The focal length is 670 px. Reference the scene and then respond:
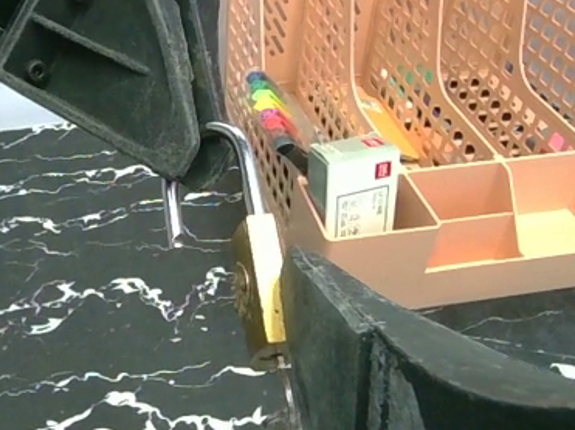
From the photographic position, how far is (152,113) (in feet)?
0.61

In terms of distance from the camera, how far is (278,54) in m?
0.73

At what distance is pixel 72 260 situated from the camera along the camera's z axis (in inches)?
21.71

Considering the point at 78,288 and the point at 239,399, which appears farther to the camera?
the point at 78,288

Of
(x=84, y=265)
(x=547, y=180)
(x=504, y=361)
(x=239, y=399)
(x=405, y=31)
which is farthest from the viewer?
(x=405, y=31)

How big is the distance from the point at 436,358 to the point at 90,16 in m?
0.17

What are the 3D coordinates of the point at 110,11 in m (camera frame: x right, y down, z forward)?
(-0.056, -0.065, 0.205)

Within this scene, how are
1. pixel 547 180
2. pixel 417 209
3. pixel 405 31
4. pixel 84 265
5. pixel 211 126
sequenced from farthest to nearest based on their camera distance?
pixel 405 31 → pixel 547 180 → pixel 84 265 → pixel 417 209 → pixel 211 126

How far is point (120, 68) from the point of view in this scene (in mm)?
196

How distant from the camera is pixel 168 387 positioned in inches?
18.66

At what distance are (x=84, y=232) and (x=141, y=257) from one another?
0.199 feet

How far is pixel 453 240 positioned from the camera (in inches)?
21.51

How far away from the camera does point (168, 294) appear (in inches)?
21.13

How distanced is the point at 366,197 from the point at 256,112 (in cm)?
11.2

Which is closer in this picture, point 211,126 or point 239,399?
point 211,126

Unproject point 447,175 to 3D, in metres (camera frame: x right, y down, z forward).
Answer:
(0.119, -0.031, 0.549)

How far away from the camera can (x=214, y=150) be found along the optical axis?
18.4 cm

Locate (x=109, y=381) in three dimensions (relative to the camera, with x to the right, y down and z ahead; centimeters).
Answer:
(-12.7, 11.9, 47.0)

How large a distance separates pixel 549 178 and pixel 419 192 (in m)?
0.13

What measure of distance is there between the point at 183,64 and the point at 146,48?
0.046 feet

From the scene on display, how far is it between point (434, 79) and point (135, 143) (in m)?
0.50

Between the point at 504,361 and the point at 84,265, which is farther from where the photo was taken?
the point at 84,265

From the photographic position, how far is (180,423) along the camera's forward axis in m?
0.45
